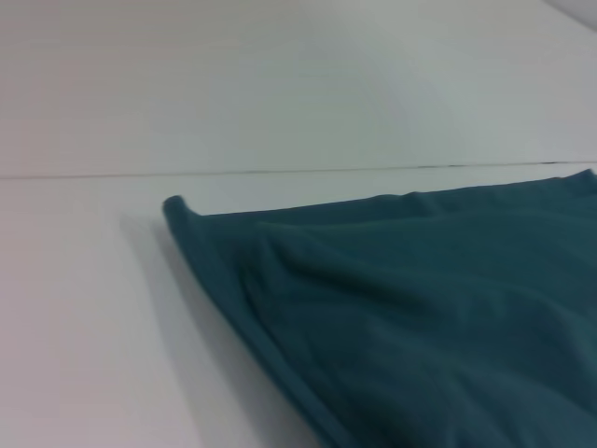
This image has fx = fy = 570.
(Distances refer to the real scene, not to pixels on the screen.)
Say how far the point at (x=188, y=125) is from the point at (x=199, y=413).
That's roughly 0.241 metres.

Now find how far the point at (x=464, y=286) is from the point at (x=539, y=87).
roughly 0.446 metres

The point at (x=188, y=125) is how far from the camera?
The point at (x=188, y=125) sits about 0.422 metres away.

